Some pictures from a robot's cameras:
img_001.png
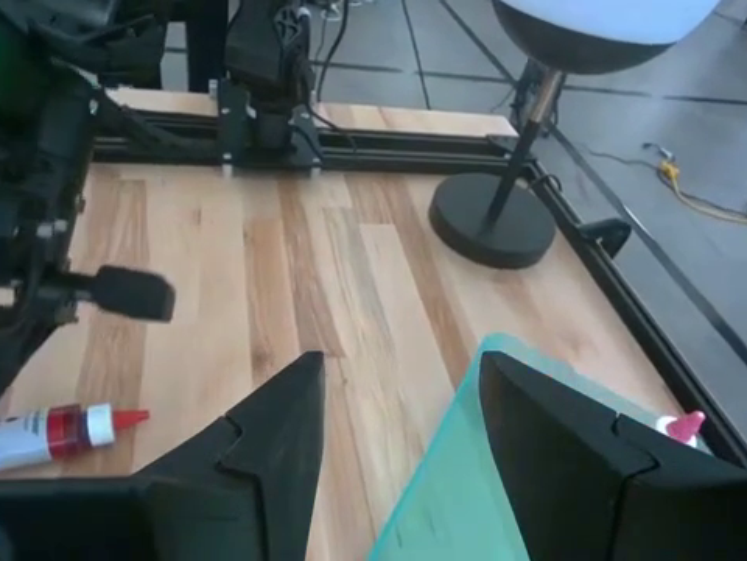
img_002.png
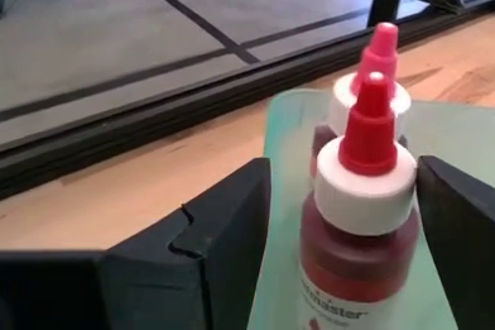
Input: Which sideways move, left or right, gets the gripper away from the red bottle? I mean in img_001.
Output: right
